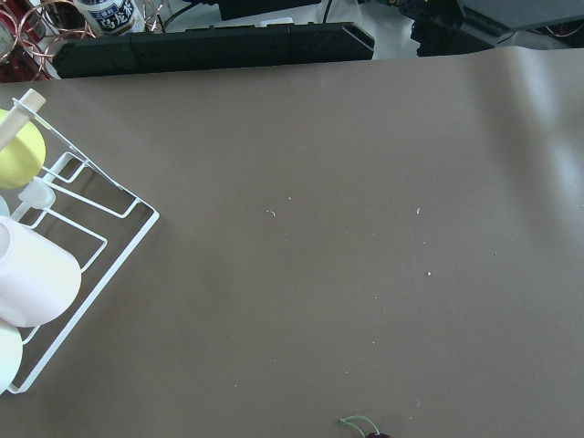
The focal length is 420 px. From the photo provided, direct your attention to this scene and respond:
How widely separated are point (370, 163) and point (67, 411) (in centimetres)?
41.3

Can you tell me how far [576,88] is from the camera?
0.530 metres

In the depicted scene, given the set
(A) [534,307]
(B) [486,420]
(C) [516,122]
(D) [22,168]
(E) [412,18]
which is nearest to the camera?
(D) [22,168]

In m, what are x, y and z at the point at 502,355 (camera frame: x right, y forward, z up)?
(0.218, 0.441, -0.139)

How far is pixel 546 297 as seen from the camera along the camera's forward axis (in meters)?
0.458

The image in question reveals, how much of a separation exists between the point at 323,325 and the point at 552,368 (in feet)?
0.791

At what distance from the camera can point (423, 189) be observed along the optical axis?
49.0cm

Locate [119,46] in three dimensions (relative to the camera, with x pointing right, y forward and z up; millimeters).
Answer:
(-198, 488, 202)

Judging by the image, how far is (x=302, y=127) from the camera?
509 millimetres

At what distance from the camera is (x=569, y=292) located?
0.460 metres

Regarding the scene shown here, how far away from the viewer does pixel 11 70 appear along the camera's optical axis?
548 mm

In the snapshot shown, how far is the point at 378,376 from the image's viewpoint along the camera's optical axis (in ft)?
1.420

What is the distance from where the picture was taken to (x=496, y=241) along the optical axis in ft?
1.557

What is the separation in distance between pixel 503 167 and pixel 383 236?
0.169 metres

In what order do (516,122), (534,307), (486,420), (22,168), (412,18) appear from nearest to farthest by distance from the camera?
(22,168), (486,420), (534,307), (516,122), (412,18)

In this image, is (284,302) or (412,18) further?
(412,18)

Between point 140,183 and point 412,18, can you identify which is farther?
point 412,18

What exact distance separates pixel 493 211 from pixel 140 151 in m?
0.412

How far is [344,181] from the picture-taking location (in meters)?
0.491

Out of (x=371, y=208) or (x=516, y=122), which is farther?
(x=516, y=122)

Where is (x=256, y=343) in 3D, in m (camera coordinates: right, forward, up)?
(-0.037, 0.440, -0.127)

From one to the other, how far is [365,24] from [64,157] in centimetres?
48.7

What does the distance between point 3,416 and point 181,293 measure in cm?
20.7
